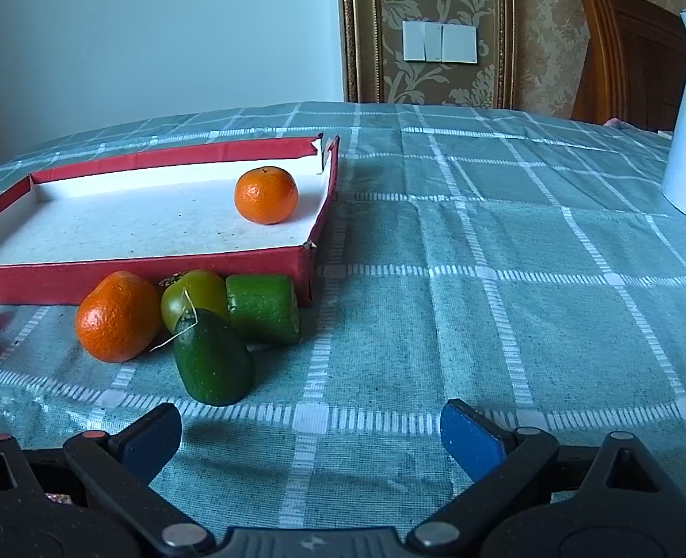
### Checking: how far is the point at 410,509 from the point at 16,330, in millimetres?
About 243 millimetres.

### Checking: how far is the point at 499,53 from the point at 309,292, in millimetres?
About 909 millimetres.

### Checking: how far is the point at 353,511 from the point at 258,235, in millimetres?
About 201 millimetres.

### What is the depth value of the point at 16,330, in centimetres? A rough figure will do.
21 centimetres from the camera.

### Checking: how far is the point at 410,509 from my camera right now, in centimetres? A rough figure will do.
I'd estimate 13 centimetres.

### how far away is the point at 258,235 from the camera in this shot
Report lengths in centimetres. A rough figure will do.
It's about 29 centimetres away.

